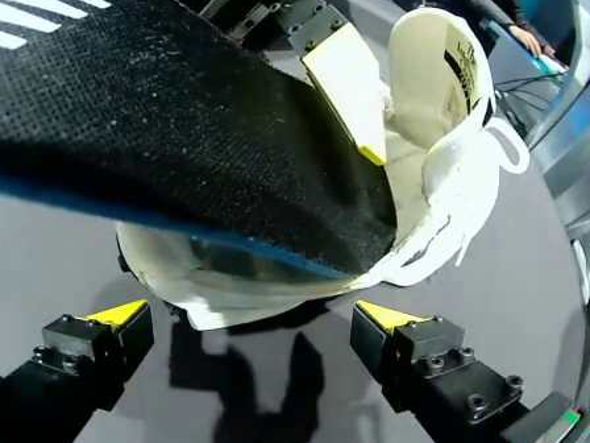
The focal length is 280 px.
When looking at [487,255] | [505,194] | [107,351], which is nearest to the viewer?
[107,351]

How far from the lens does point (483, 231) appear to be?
9.14 inches

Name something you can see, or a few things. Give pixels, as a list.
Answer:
- insole (116, 115)

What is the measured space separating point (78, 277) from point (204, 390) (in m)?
0.13

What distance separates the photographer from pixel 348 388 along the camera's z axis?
166 mm

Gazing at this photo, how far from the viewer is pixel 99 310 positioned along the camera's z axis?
15.9cm

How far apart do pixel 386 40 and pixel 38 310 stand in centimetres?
53.9

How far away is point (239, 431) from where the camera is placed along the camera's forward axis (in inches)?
5.69

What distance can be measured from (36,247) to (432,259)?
0.33 metres

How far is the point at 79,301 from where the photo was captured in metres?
0.16

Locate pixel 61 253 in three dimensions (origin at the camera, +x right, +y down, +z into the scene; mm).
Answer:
(-188, 30, 167)

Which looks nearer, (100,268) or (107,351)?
(107,351)

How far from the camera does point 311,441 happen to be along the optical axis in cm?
14.8

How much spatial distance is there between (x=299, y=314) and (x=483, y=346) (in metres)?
0.17

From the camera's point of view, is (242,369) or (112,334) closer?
(112,334)

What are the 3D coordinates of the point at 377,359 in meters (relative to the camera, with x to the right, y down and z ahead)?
(0.029, 0.047, 0.084)

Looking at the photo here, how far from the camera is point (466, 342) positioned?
0.617ft

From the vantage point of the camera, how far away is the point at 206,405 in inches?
5.85
